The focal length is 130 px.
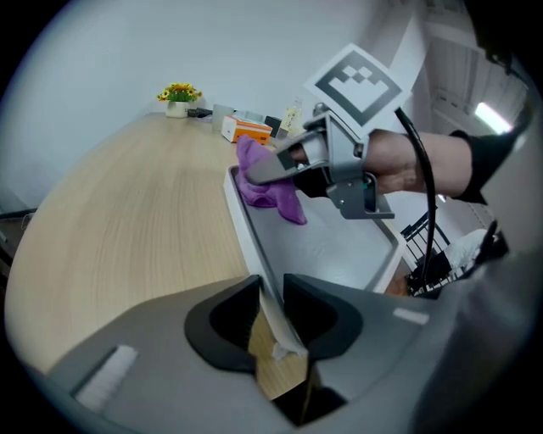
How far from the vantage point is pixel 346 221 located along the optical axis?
10.14 inches

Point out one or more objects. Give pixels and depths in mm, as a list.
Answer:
- cloth [265, 194]: 168 mm

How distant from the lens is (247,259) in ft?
0.417

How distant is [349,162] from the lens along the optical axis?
9.4cm

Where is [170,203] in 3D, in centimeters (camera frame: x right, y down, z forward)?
(-13.5, -1.8, 14.6)

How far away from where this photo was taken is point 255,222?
16.0cm

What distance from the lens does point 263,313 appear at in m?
0.101

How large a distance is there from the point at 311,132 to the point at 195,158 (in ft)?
0.815

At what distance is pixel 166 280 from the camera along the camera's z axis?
0.088m

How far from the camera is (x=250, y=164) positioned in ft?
0.556

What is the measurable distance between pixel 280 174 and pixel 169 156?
252 mm

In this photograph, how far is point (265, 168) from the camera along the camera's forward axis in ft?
0.472

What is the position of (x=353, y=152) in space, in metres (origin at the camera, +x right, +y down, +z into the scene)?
(0.069, -0.054, 0.091)

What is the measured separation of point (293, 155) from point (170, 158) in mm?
256

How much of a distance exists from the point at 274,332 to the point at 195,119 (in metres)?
0.781

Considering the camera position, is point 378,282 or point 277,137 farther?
point 277,137

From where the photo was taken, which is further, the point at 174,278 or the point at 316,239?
the point at 316,239

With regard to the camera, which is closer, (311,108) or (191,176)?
(191,176)
